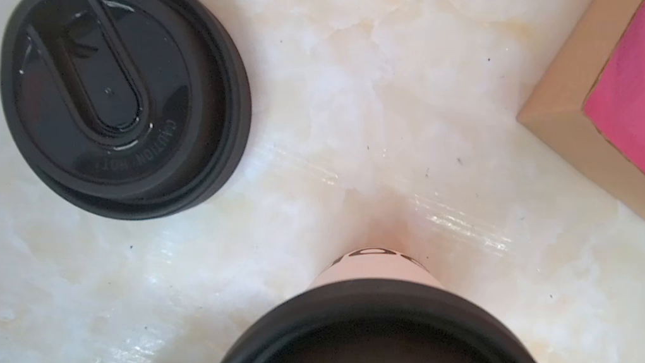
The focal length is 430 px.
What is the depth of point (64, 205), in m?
0.19
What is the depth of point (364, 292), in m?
0.09
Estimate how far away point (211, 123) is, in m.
0.16
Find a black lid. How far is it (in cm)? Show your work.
Position in the image: (124, 79)
Edges: (4, 112), (243, 68)
Apparent size = √((243 − 4)² + (112 − 68)²) = 243 px
Physical size ≈ 8.6 cm
Depth = focal length × physical size / apparent size = 430 × 8.6 / 243 = 15.2 cm
